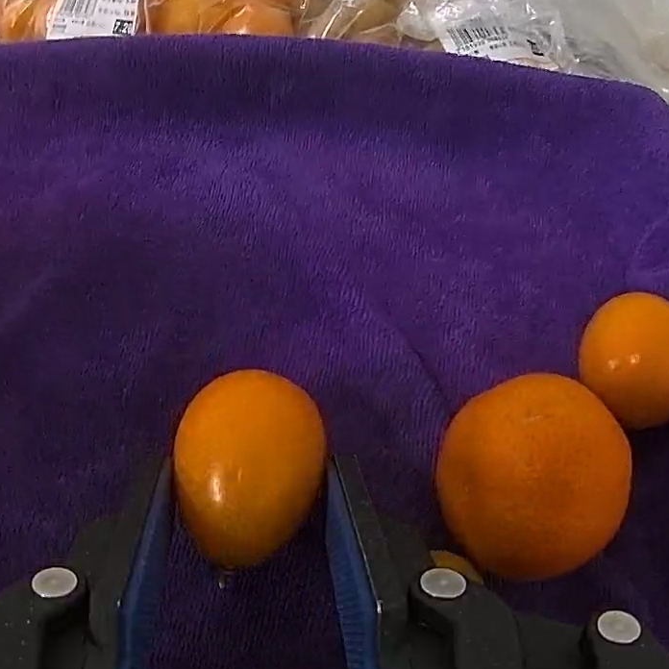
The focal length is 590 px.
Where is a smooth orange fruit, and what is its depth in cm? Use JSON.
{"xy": [248, 456], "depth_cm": 10.8}
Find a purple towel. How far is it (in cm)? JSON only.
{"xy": [236, 198], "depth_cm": 18.7}
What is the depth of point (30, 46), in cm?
20.7
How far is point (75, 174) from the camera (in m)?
0.202
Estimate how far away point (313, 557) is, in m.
0.120
